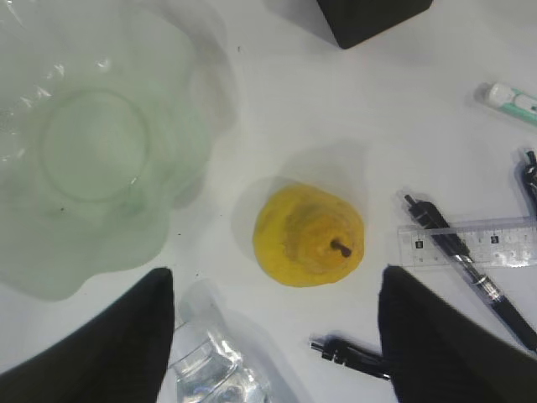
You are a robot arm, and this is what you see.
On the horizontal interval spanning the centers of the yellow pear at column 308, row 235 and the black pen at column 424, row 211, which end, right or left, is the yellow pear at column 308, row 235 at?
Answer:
left
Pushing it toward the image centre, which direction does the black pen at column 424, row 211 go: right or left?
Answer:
left
